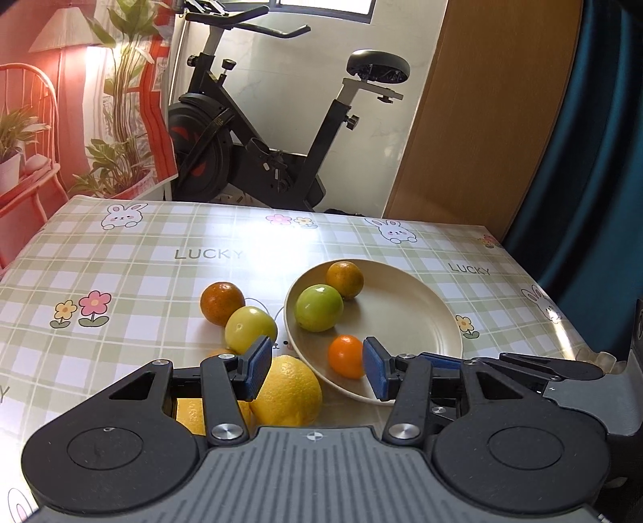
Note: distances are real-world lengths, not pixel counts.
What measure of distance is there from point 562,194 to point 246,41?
1.311 m

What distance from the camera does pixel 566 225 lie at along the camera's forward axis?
0.471 m

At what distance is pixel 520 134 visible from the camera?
1.600ft

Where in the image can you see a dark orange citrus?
[222,303]

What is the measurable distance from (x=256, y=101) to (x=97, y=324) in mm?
1257

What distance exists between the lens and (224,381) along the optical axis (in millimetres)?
84

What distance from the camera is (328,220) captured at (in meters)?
0.487

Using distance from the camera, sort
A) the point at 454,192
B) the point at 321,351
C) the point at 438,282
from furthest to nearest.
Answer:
the point at 454,192 > the point at 438,282 > the point at 321,351

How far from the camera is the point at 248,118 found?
1239 millimetres

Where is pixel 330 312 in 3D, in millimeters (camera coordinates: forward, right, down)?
(279, 14, 38)

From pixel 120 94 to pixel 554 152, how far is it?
1231 millimetres

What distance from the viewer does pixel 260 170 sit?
3.562ft

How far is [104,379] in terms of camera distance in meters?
0.203

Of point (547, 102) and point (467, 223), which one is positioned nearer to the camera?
point (547, 102)

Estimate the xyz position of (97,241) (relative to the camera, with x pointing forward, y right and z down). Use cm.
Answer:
(33.4, -30.0, -4.2)

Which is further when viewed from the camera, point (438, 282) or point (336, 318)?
point (438, 282)

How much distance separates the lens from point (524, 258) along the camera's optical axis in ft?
1.924

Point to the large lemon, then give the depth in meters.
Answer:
[291, 392], 0.190 meters

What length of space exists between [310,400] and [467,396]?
142 millimetres

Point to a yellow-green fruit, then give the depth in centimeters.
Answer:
(250, 328), 24.0 centimeters
